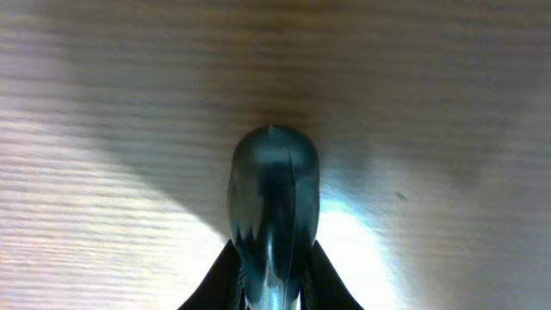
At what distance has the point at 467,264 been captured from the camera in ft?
0.335

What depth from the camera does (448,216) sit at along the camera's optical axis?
0.089 metres

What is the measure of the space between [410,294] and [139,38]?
0.129m

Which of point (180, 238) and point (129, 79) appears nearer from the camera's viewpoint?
point (129, 79)

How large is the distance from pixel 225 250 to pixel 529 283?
0.117 meters

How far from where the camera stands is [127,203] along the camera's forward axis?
0.089 metres

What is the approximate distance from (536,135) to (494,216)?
3.0 centimetres

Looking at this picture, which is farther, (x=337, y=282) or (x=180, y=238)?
(x=180, y=238)

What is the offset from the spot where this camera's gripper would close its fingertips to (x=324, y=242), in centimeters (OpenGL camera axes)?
(1.7, 0.3, -0.2)

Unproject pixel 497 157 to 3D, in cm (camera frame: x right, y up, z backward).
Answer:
(6.1, -0.1, -7.6)

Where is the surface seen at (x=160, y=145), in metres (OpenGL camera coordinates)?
(-0.032, 0.003, -0.077)

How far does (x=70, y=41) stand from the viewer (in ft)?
0.205

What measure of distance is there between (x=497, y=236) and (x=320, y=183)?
65mm

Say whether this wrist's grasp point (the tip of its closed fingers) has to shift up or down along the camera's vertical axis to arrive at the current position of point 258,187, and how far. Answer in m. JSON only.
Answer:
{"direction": "up", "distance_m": 0.026}

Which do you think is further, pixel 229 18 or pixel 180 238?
pixel 180 238

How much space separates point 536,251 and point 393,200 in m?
0.060

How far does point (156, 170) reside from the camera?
3.22 inches

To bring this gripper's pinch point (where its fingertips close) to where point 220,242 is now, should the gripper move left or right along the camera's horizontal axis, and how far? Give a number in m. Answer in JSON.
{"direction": "left", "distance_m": 0.019}

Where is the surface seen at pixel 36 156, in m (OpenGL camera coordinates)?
(-0.070, 0.000, -0.080)

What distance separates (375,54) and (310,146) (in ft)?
0.088

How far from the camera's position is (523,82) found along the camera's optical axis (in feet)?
0.214

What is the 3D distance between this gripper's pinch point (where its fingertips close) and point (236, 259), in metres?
0.023

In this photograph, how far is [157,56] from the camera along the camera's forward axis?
6.4 cm

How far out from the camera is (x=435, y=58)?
0.063 metres

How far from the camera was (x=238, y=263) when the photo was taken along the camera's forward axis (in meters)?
0.073
